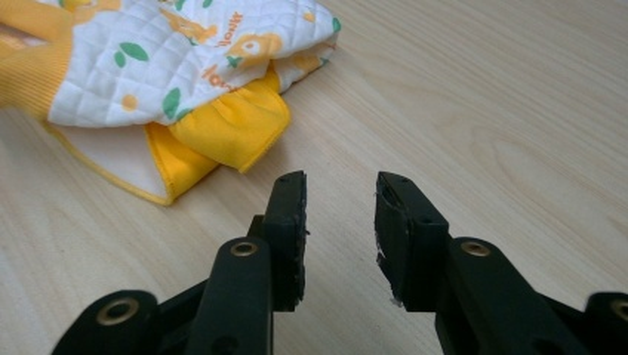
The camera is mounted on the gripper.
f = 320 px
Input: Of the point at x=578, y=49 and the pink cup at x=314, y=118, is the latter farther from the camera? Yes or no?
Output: Can't see any pink cup
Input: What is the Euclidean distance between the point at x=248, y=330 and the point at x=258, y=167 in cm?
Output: 12.0
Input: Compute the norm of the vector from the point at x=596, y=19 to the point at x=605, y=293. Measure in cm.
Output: 30.4
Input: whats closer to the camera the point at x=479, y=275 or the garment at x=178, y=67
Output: point at x=479, y=275
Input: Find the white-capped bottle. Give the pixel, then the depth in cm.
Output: Not found
